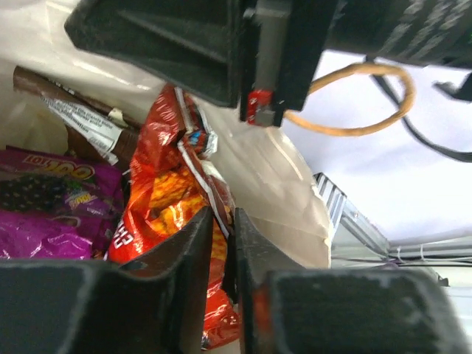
Does the brown packet at <80, 118> lie on the left-hand or right-hand side of the gripper?

left

In which lateral direction, left or right, does the purple packet at <51, 214> sit relative to the gripper?

left

left or right of the jaws: the red-orange snack packet at <158, 199>

left

